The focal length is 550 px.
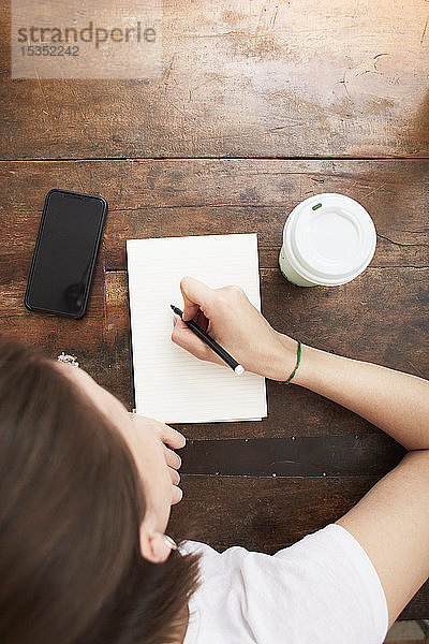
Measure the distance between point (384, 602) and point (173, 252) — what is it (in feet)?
1.91

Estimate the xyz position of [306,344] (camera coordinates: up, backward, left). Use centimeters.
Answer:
(-4, -92, -15)

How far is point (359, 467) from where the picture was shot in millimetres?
914

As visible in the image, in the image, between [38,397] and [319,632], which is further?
[319,632]

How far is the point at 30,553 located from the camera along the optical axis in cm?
47

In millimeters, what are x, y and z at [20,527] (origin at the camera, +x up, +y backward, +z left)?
(-175, -473, 165)

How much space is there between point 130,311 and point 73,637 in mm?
503

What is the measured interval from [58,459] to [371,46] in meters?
0.82

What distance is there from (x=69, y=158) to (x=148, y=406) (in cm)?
42

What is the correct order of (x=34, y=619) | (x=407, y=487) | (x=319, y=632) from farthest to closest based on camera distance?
(x=407, y=487), (x=319, y=632), (x=34, y=619)

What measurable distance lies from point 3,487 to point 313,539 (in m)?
0.46

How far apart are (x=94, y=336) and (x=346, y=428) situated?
44cm

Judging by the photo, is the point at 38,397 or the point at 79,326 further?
the point at 79,326

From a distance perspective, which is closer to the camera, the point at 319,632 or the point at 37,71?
the point at 319,632

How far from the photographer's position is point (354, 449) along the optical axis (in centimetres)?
92

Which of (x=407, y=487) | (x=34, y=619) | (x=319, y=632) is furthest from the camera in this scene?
(x=407, y=487)

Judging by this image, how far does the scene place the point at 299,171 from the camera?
36.1 inches

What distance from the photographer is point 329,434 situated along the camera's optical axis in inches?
36.0

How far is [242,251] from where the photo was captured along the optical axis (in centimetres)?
90

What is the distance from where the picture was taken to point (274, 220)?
914 mm

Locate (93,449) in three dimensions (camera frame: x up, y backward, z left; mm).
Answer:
(-119, -521, 113)

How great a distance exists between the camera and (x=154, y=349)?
896 millimetres

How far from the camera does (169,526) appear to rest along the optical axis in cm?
90
